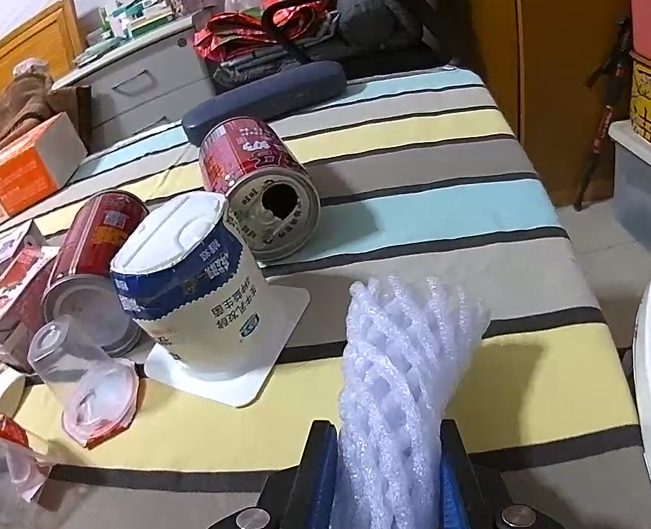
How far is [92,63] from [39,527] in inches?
43.37

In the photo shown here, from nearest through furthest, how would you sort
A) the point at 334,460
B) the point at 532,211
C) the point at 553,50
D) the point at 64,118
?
the point at 334,460 < the point at 532,211 < the point at 64,118 < the point at 553,50

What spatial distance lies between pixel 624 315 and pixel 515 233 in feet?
2.265

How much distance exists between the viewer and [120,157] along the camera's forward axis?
0.418m

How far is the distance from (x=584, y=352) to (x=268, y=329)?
0.387ft

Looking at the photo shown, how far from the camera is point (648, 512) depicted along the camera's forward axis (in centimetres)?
8.4

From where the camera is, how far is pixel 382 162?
0.260 m

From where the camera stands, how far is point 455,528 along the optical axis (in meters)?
0.070

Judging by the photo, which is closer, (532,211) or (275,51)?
(532,211)

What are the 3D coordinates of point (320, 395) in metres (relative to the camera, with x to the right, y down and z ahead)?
(-0.002, 0.045, 0.148)

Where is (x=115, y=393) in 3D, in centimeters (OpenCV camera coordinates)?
(-9.3, 5.3, 17.2)

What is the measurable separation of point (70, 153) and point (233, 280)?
0.417 meters

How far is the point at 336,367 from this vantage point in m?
0.155

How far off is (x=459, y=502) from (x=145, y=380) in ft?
0.482

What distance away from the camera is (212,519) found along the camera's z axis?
4.76 inches

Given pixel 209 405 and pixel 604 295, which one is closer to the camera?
pixel 209 405

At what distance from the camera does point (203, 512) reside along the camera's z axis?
124mm

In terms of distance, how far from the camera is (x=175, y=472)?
13.8cm

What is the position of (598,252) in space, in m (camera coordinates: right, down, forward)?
(0.578, -0.043, 0.812)

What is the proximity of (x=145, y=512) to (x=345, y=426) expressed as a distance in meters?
0.087

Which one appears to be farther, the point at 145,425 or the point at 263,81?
the point at 263,81

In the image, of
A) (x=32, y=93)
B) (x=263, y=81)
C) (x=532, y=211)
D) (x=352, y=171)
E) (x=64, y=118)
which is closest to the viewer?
(x=532, y=211)

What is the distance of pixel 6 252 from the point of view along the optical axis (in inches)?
9.84
